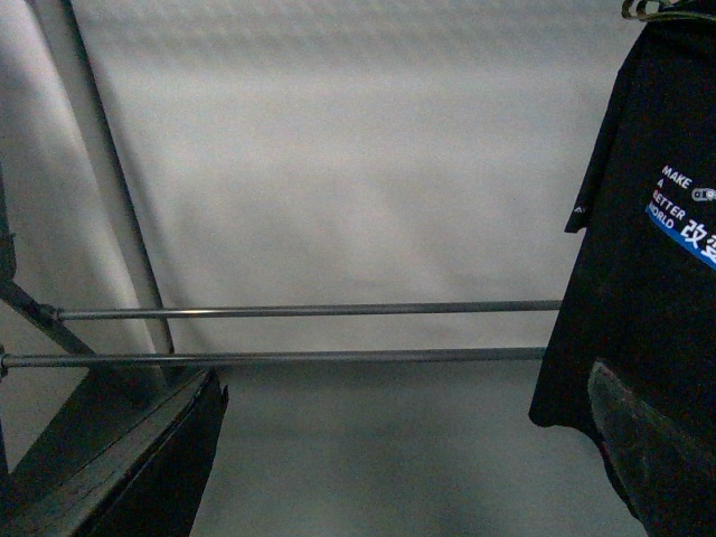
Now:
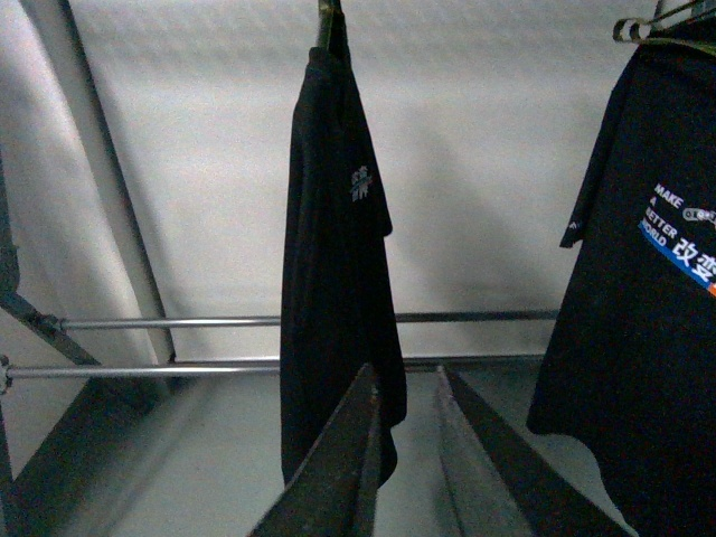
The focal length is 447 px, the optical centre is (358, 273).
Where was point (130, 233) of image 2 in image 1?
[129, 225]
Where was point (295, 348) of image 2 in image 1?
moved
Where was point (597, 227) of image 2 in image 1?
[603, 213]
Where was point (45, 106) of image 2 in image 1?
[43, 96]
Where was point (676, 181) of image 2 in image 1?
[684, 161]
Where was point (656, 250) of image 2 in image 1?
[663, 233]
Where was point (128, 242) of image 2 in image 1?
[127, 234]
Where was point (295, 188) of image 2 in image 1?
moved
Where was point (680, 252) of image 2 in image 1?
[689, 234]
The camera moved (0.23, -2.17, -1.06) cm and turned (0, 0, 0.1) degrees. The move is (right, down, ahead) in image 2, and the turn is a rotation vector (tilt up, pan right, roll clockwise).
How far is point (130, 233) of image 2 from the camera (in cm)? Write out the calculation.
Match in image 1: (129, 225)
Lens distortion: small
Without the rotation = (129, 225) rotated by (0, 0, -0.1) degrees = (129, 225)
Parallax in y = 225 - 233 = -8 px, too small to triangulate
Depth ≈ 145.3 cm
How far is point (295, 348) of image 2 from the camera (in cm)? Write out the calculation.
Match in image 1: it moved, so can't triangulate
Depth ≈ 32.3 cm
